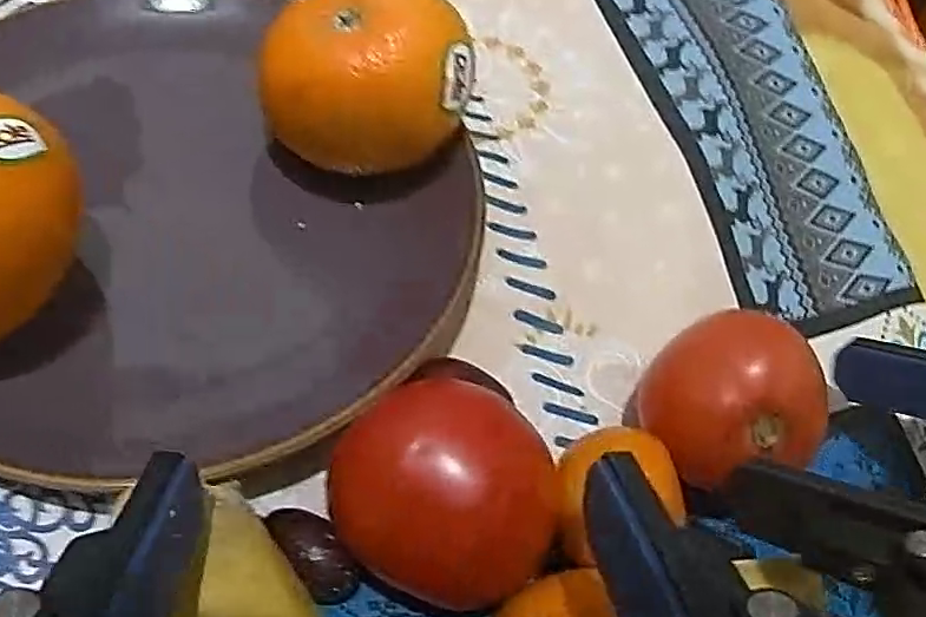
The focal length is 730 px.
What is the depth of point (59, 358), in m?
0.17
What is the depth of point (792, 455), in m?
0.15
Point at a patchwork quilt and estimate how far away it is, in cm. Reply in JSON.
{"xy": [713, 111], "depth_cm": 23.1}
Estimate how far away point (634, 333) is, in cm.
19.5
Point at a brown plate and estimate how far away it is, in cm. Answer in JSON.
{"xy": [241, 297], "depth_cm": 18.8}
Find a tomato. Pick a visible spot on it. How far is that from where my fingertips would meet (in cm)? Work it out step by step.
Where the fingertips would meet: pixel (398, 467), depth: about 13.1 cm
Tomato: pixel (444, 505), depth: about 12.9 cm
Forward = object depth - fingertip depth = 12.9 - 13.1 = -0.2 cm
Right of the fingertips: about 0.8 cm
Down from the fingertips: about 0.7 cm
Straight-line distance = sqrt(forward^2 + right^2 + down^2) = sqrt((-0.2)^2 + 0.8^2 + 0.7^2) = 1.1 cm
